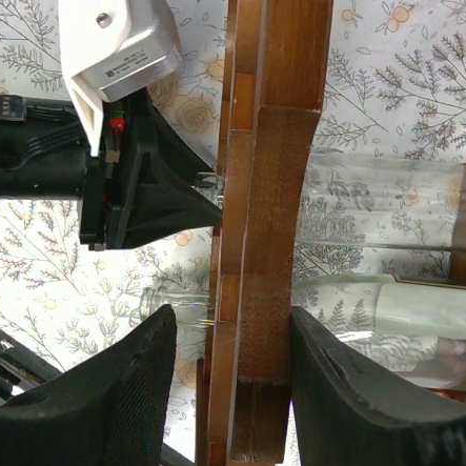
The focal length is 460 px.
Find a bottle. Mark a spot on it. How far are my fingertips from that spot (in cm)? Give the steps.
Where the fingertips would meet: pixel (231, 313), depth ≈ 14.9 cm
Bottle: pixel (379, 202), depth ≈ 38.4 cm
Forward = object depth - fingertip depth = 38.4 - 14.9 = 23.5 cm
Right of the fingertips ≈ 12.4 cm
Down from the fingertips ≈ -6.5 cm
Straight-line distance = √(forward² + right² + down²) = √(23.5² + 12.4² + (-6.5)²) = 27.4 cm
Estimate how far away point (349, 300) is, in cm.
37.3
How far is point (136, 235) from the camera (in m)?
0.291
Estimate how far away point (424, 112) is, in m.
0.371
